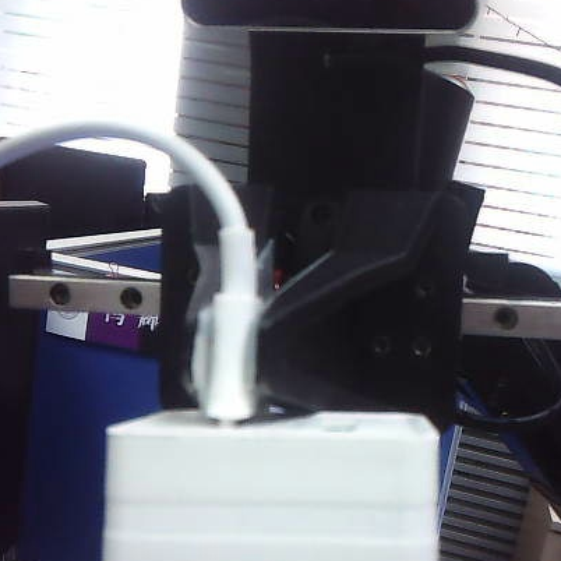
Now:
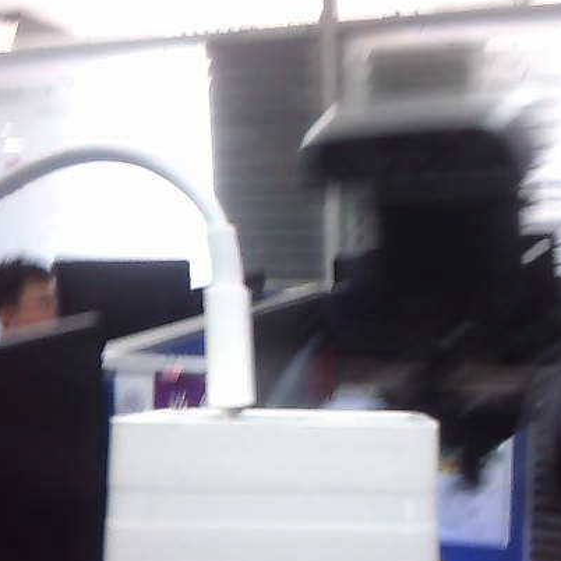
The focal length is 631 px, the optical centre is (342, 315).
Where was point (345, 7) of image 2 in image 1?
out of view
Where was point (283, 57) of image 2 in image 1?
out of view
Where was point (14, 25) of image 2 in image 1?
out of view
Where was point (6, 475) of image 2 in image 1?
out of view
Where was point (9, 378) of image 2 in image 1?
out of view
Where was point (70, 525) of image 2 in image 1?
out of view
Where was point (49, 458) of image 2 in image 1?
out of view
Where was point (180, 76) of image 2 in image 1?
out of view
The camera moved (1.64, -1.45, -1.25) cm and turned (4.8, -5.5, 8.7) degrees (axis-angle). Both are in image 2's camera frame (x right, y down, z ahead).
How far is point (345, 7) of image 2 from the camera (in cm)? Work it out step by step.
In image 1: out of view, so can't triangulate
Depth ≈ 171.6 cm
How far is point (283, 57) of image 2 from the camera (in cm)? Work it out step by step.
In image 1: out of view, so can't triangulate
Depth ≈ 173.8 cm
